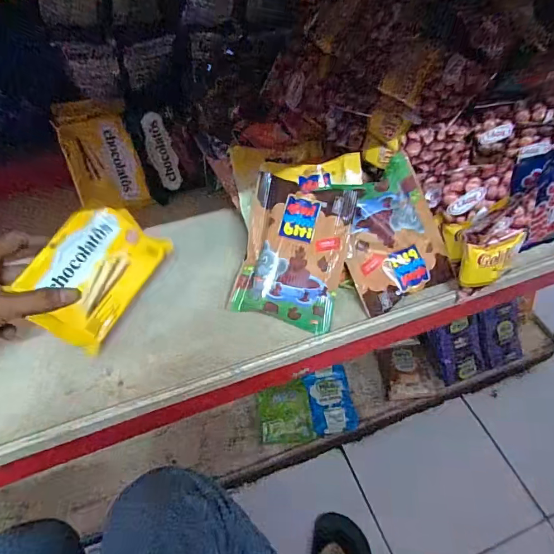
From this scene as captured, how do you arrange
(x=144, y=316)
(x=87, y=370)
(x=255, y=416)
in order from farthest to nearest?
(x=255, y=416), (x=144, y=316), (x=87, y=370)

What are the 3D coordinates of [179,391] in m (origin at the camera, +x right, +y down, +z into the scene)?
(-0.096, 0.113, 0.406)

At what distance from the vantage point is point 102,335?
40.3 centimetres

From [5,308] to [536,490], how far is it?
1352 millimetres

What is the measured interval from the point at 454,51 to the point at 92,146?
45.4cm

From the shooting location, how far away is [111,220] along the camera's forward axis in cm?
40.9

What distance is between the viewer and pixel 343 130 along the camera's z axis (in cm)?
49.1

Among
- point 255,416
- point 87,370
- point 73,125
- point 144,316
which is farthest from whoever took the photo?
point 255,416

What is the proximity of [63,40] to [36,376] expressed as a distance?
41.4 cm

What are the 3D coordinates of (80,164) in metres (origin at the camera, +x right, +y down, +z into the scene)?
(-0.255, -0.146, 0.537)

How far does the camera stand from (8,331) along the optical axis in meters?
0.360

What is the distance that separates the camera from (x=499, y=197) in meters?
0.452

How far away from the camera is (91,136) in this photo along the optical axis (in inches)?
20.80

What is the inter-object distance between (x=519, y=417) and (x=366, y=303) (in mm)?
1011

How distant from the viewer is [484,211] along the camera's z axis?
0.448 m

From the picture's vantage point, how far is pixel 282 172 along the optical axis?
1.495ft

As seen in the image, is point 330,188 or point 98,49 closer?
point 330,188

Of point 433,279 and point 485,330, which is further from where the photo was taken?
point 485,330

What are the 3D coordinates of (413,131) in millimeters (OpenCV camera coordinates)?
(152, -162, 461)

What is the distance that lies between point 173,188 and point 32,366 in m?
0.284

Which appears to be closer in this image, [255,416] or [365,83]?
[365,83]

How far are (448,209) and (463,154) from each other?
72mm

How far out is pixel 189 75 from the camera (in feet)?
1.903
